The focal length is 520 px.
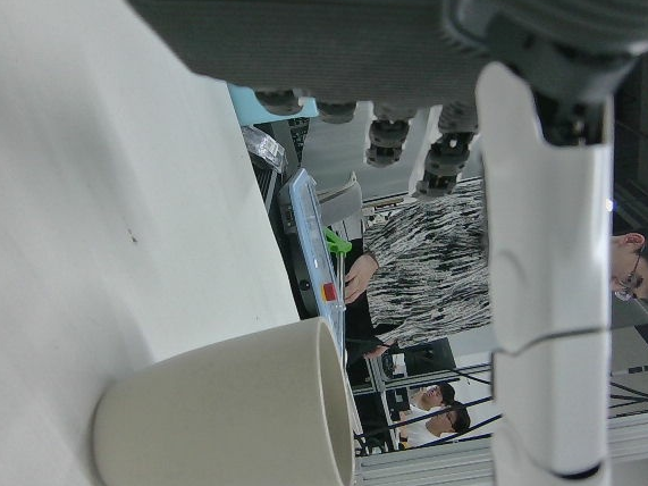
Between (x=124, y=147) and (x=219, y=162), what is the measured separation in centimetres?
18.0

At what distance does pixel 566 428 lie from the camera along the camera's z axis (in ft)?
0.392

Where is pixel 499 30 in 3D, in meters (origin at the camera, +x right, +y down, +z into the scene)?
(0.027, -0.033, 0.079)

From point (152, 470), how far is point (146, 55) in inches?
11.01

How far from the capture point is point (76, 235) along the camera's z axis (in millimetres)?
252

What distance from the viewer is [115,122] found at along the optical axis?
311mm

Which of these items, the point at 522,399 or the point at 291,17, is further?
the point at 522,399

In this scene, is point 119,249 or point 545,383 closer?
point 545,383

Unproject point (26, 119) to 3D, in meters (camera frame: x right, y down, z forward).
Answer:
(-0.131, -0.054, 0.233)

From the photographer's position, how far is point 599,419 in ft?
0.395

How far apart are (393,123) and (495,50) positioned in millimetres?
102

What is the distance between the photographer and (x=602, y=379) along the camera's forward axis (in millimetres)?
116

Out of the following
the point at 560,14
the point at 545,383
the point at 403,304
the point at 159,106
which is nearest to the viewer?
the point at 560,14

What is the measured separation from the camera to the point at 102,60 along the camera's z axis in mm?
309

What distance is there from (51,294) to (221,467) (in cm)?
10.2

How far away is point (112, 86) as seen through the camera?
31.6cm

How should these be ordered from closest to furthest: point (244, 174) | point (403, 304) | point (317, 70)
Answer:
point (317, 70) → point (244, 174) → point (403, 304)

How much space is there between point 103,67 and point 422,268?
4.402 ft

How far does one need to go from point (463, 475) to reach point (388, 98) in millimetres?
826

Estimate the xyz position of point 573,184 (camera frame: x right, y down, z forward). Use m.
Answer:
(0.043, -0.010, 0.089)

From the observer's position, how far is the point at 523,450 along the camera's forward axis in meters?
0.128

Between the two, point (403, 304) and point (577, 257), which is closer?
point (577, 257)

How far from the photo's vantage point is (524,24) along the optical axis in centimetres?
7.0
